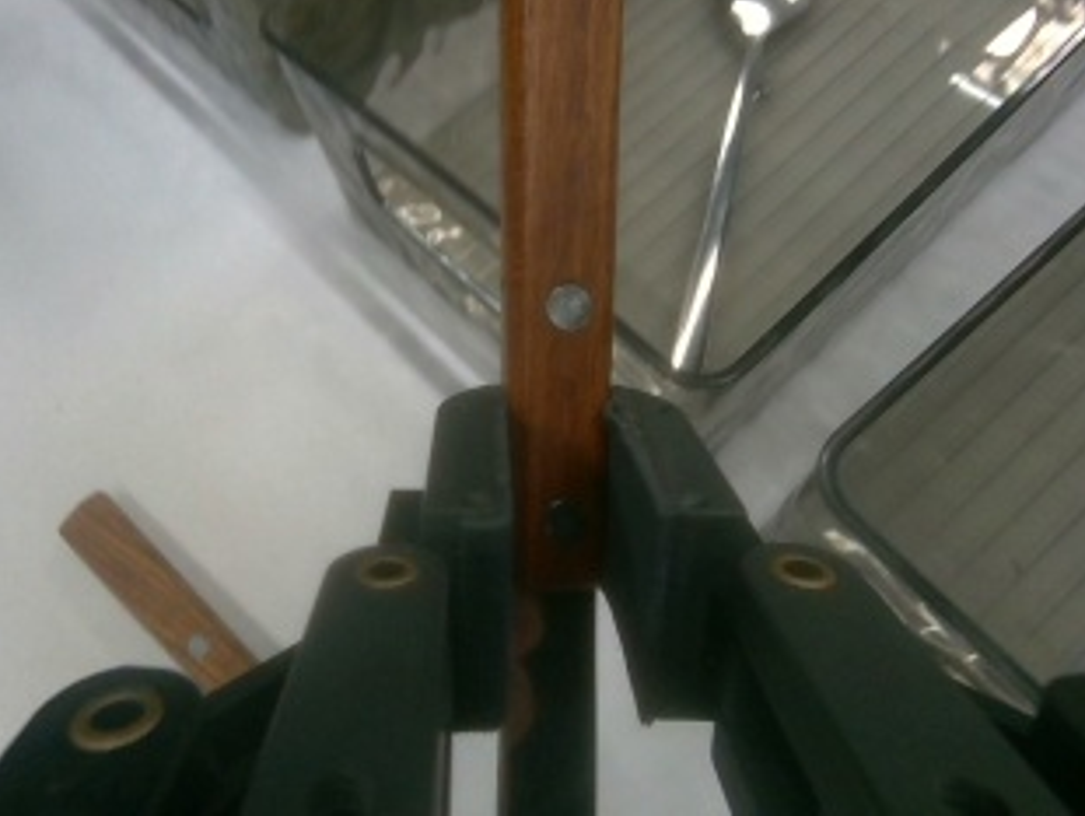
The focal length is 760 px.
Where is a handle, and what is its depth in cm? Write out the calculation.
Position in the image: (103, 534)
Edge pixels: (135, 613), (176, 575)
Apparent size = sqrt((176 - 135)**2 + (613 - 575)**2) = 56 px
Real size ~ 1.5 cm
Distance = focal length * real size / apparent size = 760 * 1.5 / 56 = 20.4 cm
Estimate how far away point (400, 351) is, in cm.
24.0
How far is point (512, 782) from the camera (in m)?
0.088
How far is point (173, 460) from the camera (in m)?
0.235
